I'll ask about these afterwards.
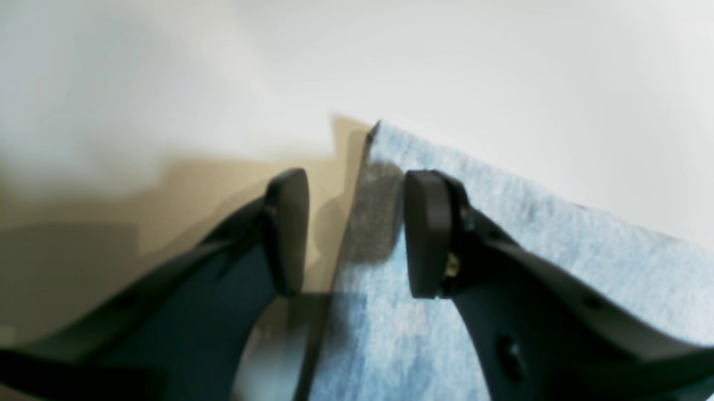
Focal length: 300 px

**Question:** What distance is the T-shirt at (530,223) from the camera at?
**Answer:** Close to 5.2 inches.

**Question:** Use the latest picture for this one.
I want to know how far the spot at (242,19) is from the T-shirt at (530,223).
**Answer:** About 5.6 inches.

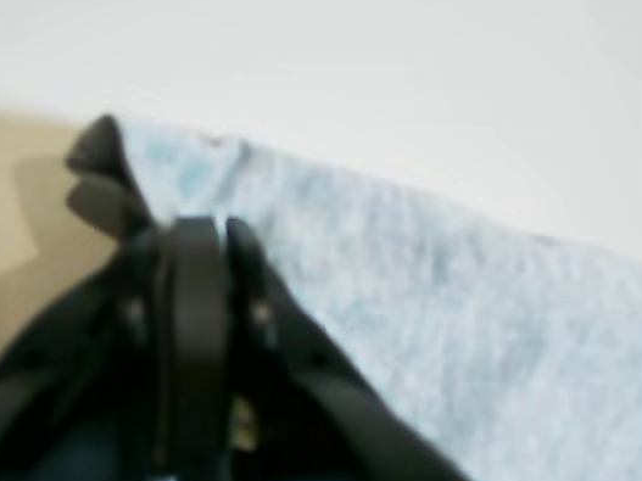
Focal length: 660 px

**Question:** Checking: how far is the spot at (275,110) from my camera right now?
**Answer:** Around 5.7 inches.

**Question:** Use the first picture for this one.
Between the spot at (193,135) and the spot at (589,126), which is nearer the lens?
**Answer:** The spot at (193,135) is nearer.

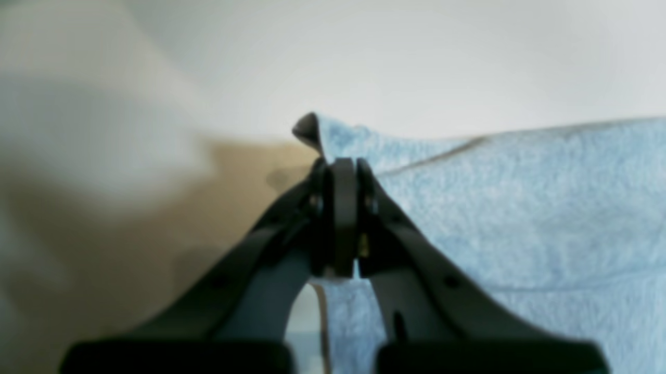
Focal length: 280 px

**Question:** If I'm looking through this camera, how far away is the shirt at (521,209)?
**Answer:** Depth: 6.6 inches.

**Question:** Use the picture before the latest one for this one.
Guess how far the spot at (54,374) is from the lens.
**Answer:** Estimated at 3.0 inches.

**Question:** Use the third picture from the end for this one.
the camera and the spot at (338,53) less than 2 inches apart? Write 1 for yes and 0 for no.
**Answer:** 0

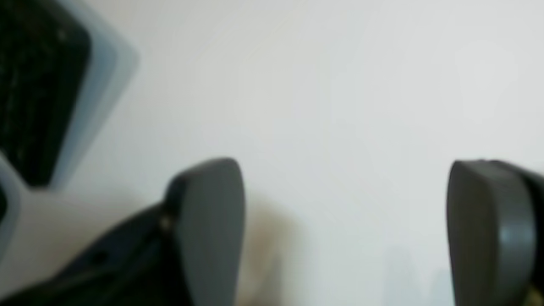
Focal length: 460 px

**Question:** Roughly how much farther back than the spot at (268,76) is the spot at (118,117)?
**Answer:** Around 2.8 inches, I think.

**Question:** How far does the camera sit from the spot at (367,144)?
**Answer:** 9.0 inches, roughly.

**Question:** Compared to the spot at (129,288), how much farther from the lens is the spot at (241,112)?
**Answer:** About 7.9 inches further away.

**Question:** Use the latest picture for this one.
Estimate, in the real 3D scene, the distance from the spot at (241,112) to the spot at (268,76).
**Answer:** Around 1.1 inches, point to point.

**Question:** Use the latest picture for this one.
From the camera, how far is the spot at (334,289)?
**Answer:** About 9.1 inches from the camera.

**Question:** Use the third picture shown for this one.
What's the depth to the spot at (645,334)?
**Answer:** Approximately 6.1 inches.

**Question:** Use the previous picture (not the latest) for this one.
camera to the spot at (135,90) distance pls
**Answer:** Around 6.4 inches.

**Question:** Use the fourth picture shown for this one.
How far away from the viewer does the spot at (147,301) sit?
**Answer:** Estimated at 3.2 inches.

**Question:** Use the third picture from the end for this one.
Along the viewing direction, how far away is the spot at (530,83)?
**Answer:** It's roughly 6.7 inches from the lens.

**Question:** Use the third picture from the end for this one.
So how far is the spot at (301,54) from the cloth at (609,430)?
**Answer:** Straight line: 4.3 inches.

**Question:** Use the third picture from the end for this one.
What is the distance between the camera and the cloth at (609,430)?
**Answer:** That's 6.5 inches.

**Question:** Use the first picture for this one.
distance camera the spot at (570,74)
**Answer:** I'd say 5.6 inches.

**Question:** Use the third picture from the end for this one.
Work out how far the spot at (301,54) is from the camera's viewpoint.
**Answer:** That's 5.8 inches.

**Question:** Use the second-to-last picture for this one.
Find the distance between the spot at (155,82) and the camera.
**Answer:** It's 6.4 inches away.

